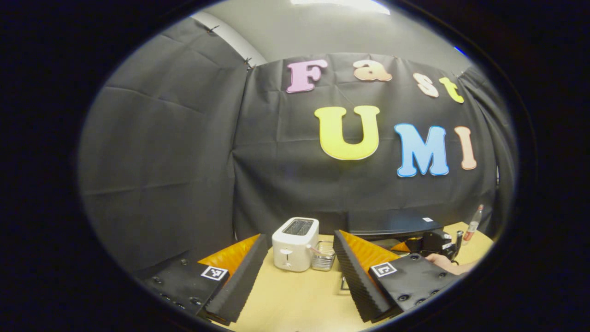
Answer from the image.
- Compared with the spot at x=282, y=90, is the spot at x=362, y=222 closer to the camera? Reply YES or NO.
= YES.
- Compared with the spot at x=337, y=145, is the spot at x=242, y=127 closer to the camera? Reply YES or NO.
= NO.
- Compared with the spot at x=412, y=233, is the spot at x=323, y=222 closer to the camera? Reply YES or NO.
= NO.
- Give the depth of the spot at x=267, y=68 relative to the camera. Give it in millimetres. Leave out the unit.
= 929
